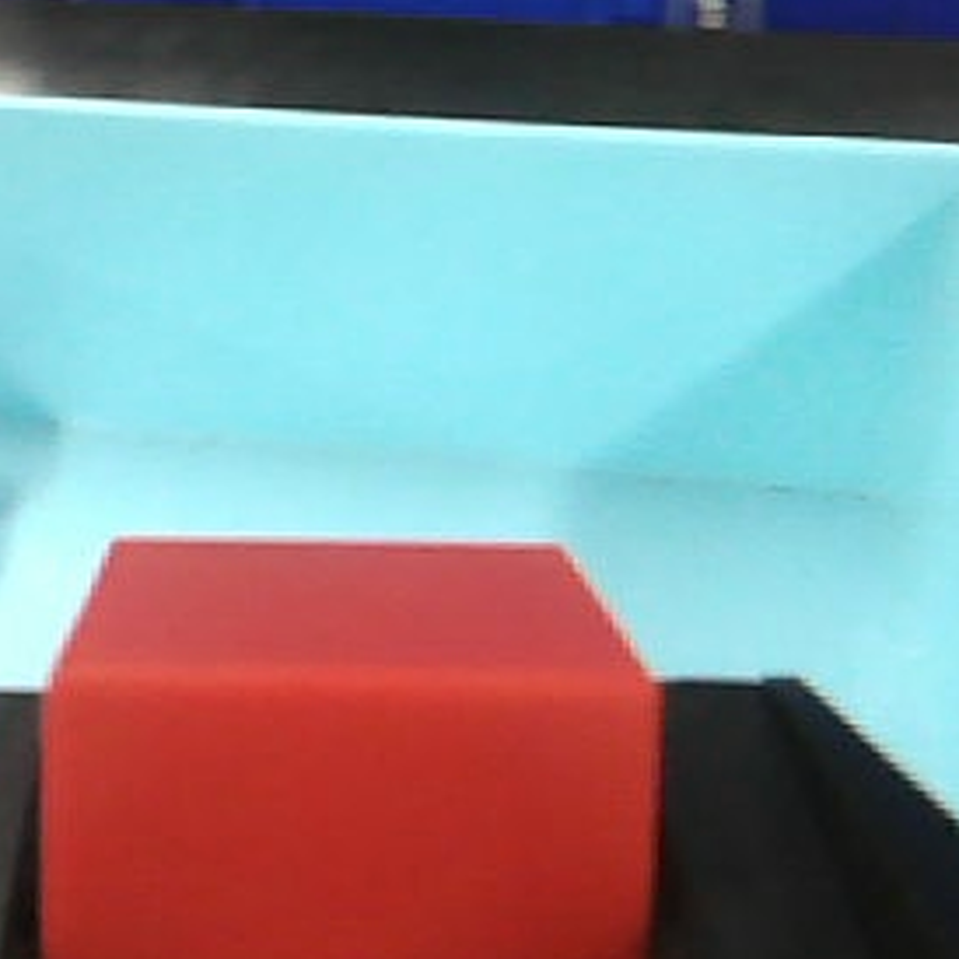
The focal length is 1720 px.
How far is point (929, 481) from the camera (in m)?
0.408
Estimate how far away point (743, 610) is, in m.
0.409
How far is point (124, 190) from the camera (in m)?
0.419
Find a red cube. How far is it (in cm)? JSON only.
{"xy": [348, 775], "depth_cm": 9.1}
